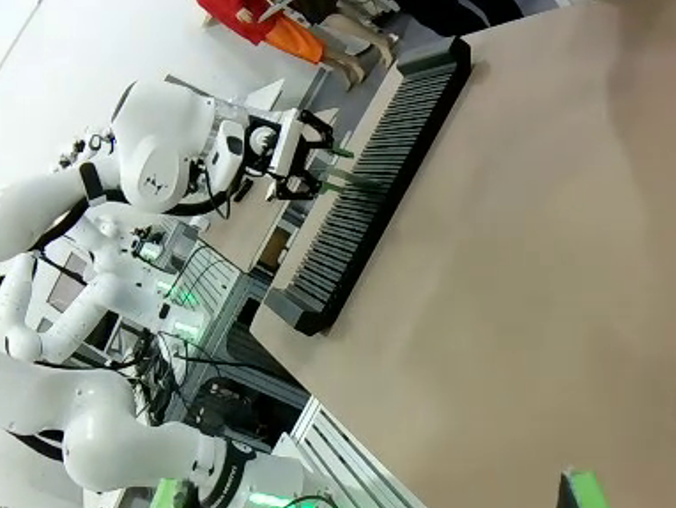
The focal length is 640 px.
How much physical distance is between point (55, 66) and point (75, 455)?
456.0 centimetres

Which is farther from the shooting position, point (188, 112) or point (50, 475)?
point (50, 475)

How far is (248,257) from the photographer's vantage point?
2037 millimetres

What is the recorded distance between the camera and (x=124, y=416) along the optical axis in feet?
2.936

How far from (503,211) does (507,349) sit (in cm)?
17.1

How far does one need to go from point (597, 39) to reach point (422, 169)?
0.309 meters

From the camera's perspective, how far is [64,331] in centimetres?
187.6

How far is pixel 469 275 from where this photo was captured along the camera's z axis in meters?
0.651

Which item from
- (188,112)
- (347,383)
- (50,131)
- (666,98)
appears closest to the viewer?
(666,98)

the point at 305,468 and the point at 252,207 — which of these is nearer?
the point at 305,468

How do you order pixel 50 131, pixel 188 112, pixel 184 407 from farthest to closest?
pixel 50 131, pixel 184 407, pixel 188 112

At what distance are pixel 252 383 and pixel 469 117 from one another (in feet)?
4.998

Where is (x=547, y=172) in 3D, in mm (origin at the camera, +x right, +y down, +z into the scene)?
(211, -85, 620)

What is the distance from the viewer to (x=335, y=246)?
934mm

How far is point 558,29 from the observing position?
0.734 metres

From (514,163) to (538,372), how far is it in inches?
10.65

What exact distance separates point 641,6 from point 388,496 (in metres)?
0.692

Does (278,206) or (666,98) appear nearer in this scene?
(666,98)

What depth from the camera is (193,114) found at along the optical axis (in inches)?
33.16

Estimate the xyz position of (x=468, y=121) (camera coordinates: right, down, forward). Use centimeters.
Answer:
(17.1, -17.8, 82.5)

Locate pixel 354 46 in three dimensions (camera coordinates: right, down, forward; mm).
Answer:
(115, -1515, 4510)

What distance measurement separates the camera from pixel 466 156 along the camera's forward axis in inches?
30.81

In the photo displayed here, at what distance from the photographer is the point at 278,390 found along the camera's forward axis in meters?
2.179
